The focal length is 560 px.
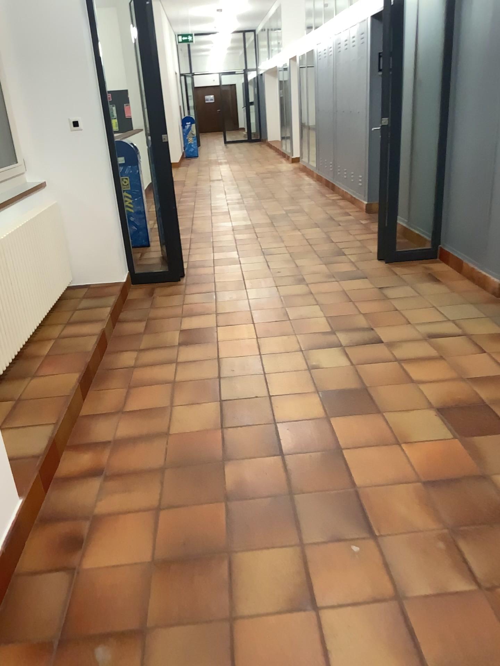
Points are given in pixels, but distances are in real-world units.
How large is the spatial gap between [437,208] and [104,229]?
2.73 metres

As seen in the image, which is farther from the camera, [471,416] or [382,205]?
[382,205]

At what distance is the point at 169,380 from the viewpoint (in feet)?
9.87

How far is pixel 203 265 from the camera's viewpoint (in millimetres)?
4961

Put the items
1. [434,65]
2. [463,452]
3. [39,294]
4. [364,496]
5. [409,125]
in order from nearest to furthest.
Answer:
[364,496] → [463,452] → [39,294] → [434,65] → [409,125]

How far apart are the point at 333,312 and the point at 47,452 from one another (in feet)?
7.00

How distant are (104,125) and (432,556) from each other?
356cm

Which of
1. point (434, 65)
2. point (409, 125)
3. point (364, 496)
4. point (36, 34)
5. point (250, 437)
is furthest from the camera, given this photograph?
point (409, 125)

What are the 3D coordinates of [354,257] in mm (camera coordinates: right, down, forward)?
(924, -599, 4879)

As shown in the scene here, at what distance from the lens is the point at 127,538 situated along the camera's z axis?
1.92m

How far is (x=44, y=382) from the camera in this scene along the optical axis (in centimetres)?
285

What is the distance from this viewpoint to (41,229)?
11.6ft

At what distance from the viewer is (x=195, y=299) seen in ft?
13.8

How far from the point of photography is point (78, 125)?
156 inches

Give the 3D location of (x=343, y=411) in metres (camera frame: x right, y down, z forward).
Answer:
(0.44, 0.40, 2.59)

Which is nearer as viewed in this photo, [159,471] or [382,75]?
[159,471]

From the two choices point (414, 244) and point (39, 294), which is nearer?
point (39, 294)

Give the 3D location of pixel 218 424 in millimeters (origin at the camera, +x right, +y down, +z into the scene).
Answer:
(-139, 454, 2566)

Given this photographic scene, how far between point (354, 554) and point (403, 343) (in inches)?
65.5

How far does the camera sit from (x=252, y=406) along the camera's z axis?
8.85 feet

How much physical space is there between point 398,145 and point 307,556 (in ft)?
12.1

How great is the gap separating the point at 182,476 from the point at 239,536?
1.39ft

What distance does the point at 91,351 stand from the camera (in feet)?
10.6
